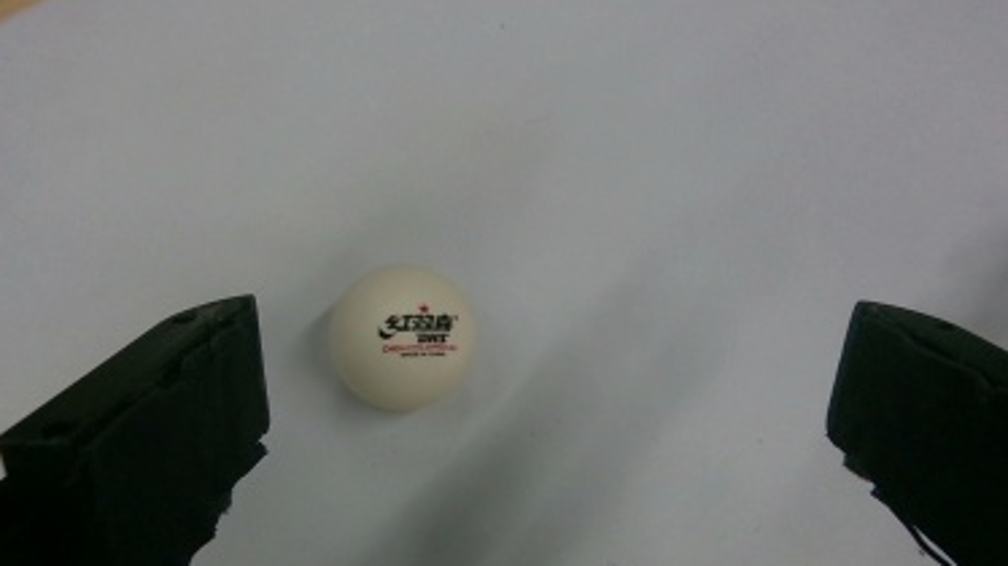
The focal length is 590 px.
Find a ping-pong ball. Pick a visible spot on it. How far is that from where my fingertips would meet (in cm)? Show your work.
Where the fingertips would meet: at (543, 338), depth ≈ 11.4 cm
Ping-pong ball: at (402, 332), depth ≈ 14.2 cm
Forward = object depth - fingertip depth = 14.2 - 11.4 = 2.8 cm
Right of the fingertips ≈ -3.1 cm
Down from the fingertips ≈ 0.1 cm
Distance = √(forward² + right² + down²) = √(2.8² + (-3.1)² + 0.1²) = 4.2 cm
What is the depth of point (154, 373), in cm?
6.8
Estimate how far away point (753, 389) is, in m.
0.185
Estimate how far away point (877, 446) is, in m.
0.081
